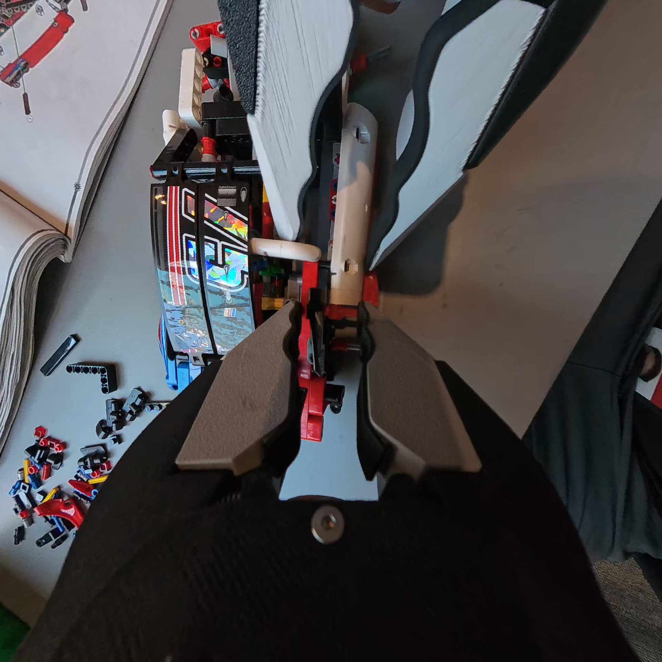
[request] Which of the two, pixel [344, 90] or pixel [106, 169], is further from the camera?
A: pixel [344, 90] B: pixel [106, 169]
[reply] B
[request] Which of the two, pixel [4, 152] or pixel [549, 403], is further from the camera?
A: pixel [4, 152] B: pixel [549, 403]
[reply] B
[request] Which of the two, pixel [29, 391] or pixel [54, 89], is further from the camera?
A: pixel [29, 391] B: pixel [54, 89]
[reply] A
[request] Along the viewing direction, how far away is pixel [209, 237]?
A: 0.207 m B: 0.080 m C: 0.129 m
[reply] C
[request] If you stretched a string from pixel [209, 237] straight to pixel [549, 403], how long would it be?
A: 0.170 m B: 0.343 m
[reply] B
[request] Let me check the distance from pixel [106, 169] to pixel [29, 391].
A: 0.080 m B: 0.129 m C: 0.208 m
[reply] C
